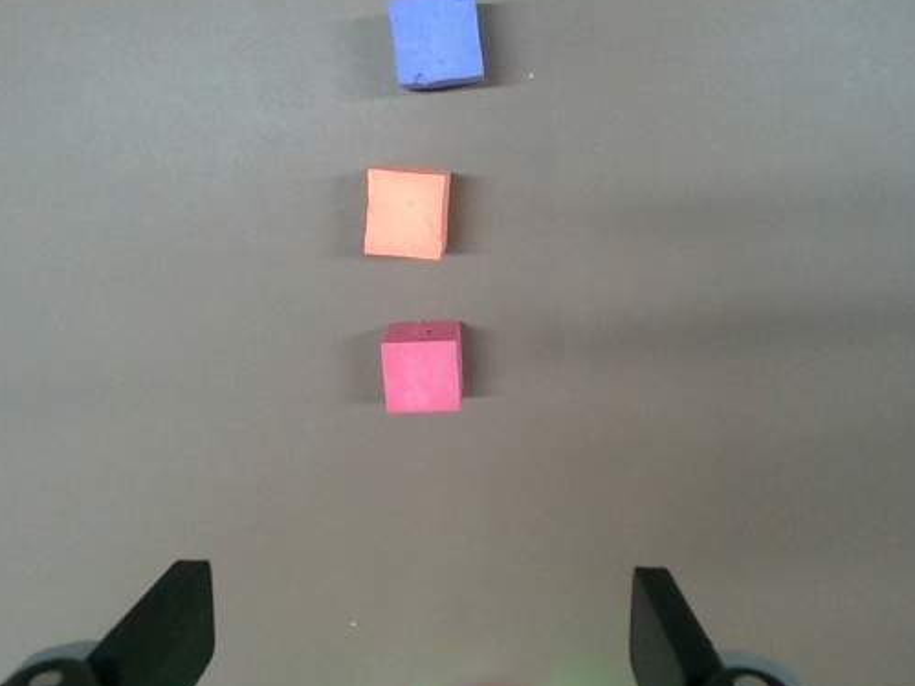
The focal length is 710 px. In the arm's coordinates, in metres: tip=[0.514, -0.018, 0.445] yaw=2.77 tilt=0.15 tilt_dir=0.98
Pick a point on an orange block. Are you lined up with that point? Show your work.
Orange block: at (407, 221)
Going straight down, the gripper lands at: (472, 289)
Offset right in the picture ≈ -0.046 m
Offset up in the picture ≈ 0.063 m
Picture right, in the arm's axes = (cos(yaw), sin(yaw)) = (cos(2.77), sin(2.77)) = (-0.932, 0.363)
Picture up, in the arm's axes = (-sin(yaw), cos(yaw)) = (-0.363, -0.932)
Move = offset right × picture right + offset up × picture up = -0.046 × (-0.932, 0.363) + 0.063 × (-0.363, -0.932) = (0.020, -0.075) m
New position = tip + move = (0.514, -0.018) + (0.020, -0.075) = (0.534, -0.093) m
Length of the move = √(0.020² + (-0.075)²) = 0.078 m
Lined up (within 0.02 m)? 0.078 ≥ 0.02, so no
